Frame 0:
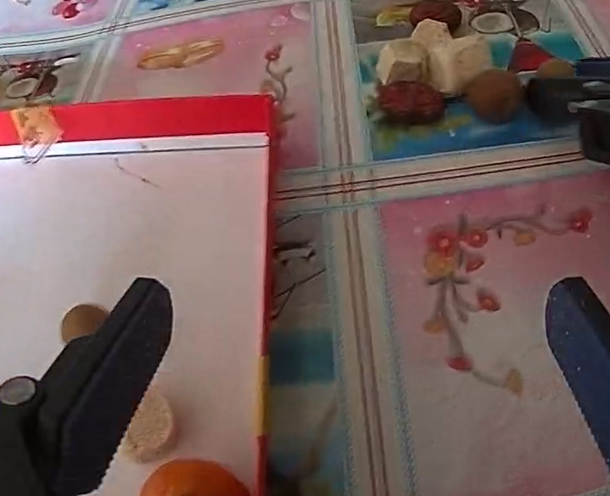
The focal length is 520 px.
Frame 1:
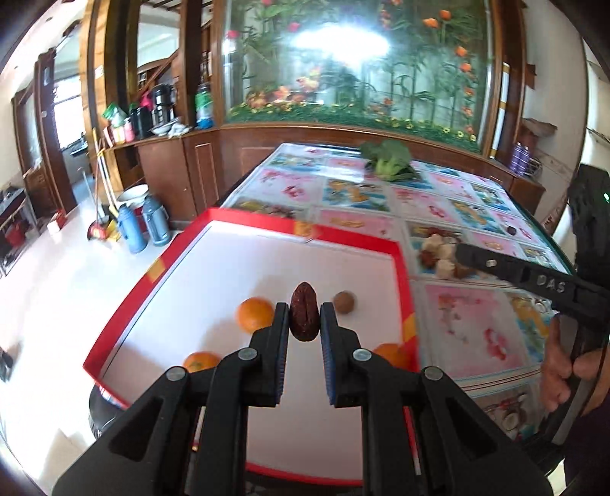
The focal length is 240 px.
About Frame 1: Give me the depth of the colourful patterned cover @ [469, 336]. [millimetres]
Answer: roughly 190 millimetres
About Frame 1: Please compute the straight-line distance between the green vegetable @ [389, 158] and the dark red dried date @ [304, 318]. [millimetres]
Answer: roughly 473 millimetres
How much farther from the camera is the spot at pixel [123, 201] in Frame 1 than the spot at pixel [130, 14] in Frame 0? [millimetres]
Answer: 1051 millimetres
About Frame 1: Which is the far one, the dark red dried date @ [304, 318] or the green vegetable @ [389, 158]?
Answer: the green vegetable
